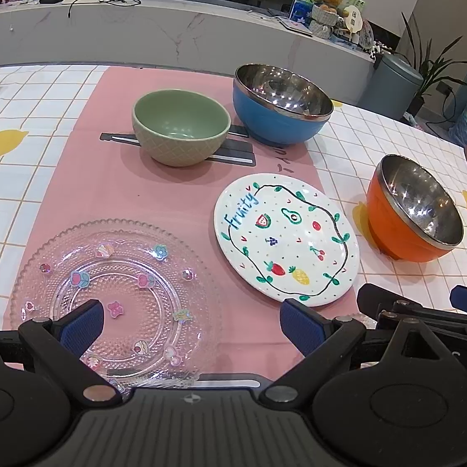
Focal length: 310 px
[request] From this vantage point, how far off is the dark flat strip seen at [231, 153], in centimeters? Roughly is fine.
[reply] Somewhere near 36 cm.
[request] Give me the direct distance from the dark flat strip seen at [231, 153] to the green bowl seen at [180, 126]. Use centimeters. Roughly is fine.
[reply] Around 7 cm.
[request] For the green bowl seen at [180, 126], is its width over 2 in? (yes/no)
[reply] yes
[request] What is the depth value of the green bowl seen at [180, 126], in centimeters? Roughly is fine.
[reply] Approximately 34 cm.
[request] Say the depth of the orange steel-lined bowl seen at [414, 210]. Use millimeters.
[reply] About 282 mm.
